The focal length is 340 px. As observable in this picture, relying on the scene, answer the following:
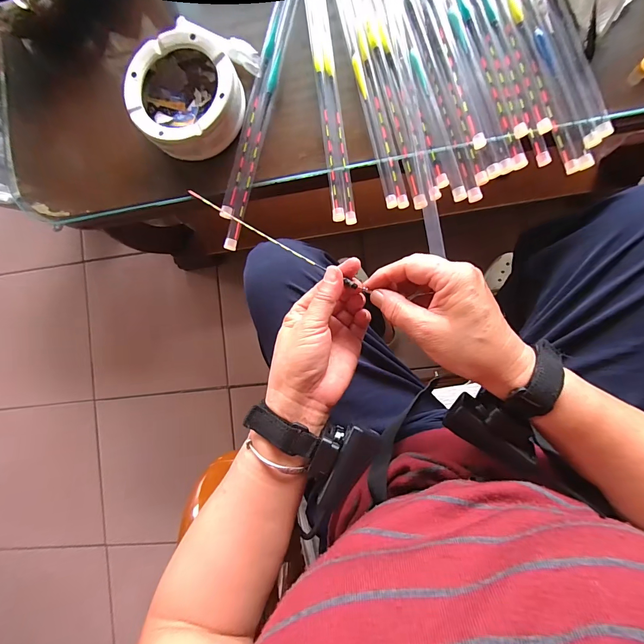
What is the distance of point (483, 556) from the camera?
184mm

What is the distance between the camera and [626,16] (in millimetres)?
394

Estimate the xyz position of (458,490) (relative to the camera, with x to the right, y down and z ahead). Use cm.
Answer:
(10.0, 12.4, 24.8)

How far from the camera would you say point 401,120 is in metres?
0.421

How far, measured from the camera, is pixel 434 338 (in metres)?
0.263

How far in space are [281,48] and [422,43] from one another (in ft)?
0.588

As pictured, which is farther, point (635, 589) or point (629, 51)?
point (629, 51)

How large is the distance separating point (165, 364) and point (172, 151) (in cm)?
71.0

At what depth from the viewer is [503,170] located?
1.332ft

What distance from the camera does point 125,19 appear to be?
0.564 metres

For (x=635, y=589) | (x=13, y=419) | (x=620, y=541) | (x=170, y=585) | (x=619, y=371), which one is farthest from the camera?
(x=13, y=419)

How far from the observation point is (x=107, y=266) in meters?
0.959

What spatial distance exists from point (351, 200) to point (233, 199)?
0.157 metres

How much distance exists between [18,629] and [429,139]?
176.4cm

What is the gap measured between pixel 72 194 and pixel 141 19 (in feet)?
1.111

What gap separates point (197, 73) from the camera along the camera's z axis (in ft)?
1.490

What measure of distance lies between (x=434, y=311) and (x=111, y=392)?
1051 mm

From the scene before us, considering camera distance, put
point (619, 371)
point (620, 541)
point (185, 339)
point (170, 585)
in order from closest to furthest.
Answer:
point (620, 541) < point (170, 585) < point (619, 371) < point (185, 339)

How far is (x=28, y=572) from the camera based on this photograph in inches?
43.67

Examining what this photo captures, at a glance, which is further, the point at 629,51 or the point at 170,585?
the point at 629,51

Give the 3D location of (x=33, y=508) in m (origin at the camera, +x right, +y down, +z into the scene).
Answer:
(-0.975, 0.631, 1.140)

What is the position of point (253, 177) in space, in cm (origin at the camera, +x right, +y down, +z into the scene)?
(-9.1, -19.4, 45.2)

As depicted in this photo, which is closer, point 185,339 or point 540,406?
point 540,406
